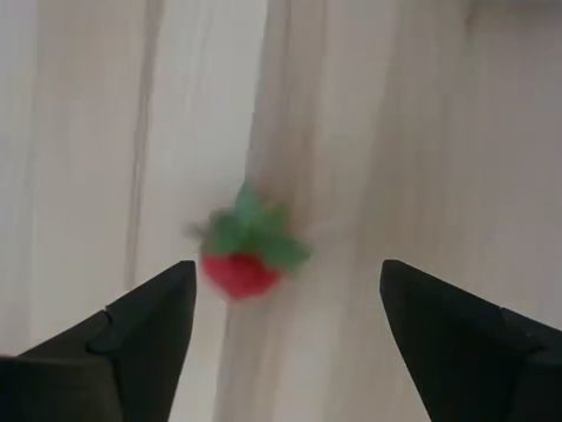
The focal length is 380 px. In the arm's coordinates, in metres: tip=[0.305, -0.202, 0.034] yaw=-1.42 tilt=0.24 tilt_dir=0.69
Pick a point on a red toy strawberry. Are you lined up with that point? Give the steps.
Red toy strawberry: pixel (252, 252)
Where the gripper would land: (296, 248)
Gap right in the image ≈ -0.016 m
Gap up in the image ≈ -0.002 m
Image right, in the arm's axes = (cos(yaw), sin(yaw)) = (cos(-1.42), sin(-1.42)) = (0.150, -0.989)
Image up, in the arm's axes = (-sin(yaw), cos(yaw)) = (0.989, 0.150)
Move = gap right * image right + gap up * image up = -0.016 * (0.150, -0.989) + (-0.002) * (0.989, 0.150) = (-0.004, 0.016) m
Target = tip + move = (0.305, -0.202) + (-0.004, 0.016) = (0.301, -0.186) m
Length of the move = sqrt((-0.004)^2 + 0.016^2) = 0.016 m
Lined up (within 0.02 m)? 0.016 < 0.02, so yes
